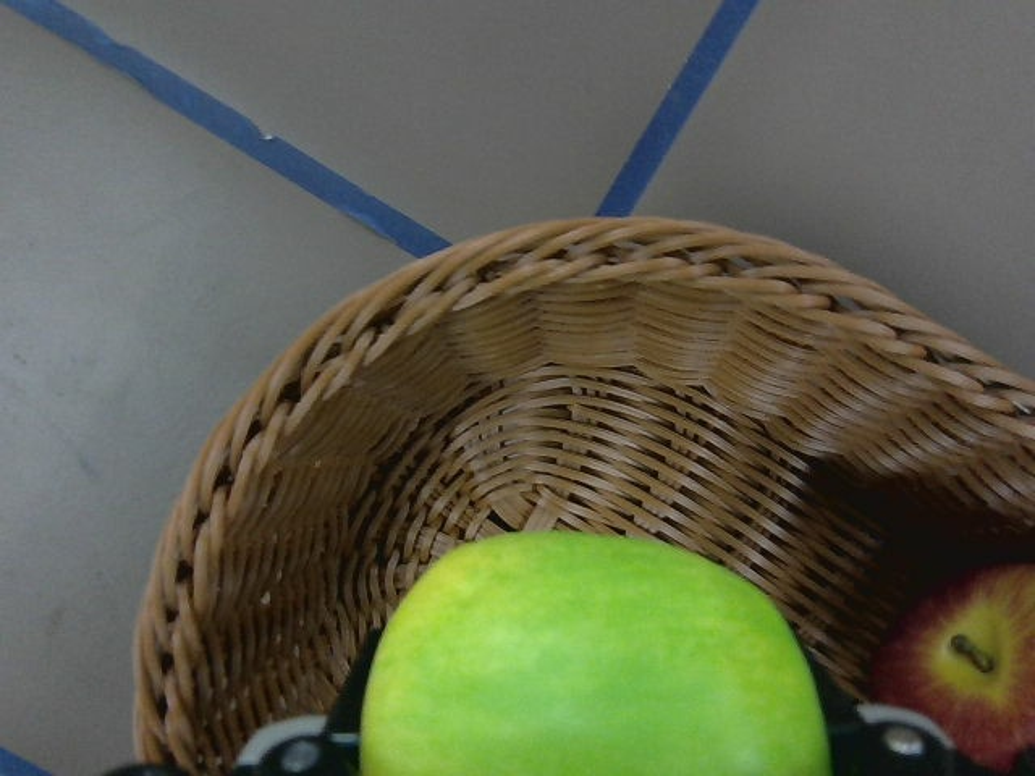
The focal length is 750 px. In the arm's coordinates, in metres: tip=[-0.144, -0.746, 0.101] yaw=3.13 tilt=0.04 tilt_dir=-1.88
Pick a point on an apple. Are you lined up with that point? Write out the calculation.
Apple: at (540, 653)
Spot straight below the gripper: (576, 658)
Error right in the image ≈ -0.008 m
Error up in the image ≈ 0.010 m
Image right, in the arm's axes = (cos(yaw), sin(yaw)) = (cos(3.13), sin(3.13)) = (-1.000, 0.012)
Image up, in the arm's axes = (-sin(yaw), cos(yaw)) = (-0.012, -1.000)
Move = error right × image right + error up × image up = -0.008 × (-1.000, 0.012) + 0.010 × (-0.012, -1.000) = (0.008, -0.010) m
Goal = tip + move = (-0.144, -0.746) + (0.008, -0.010) = (-0.136, -0.756) m
Length of the move = √(0.008² + (-0.010)²) = 0.013 m
Lined up (within 0.02 m)? 0.013 < 0.02, so yes
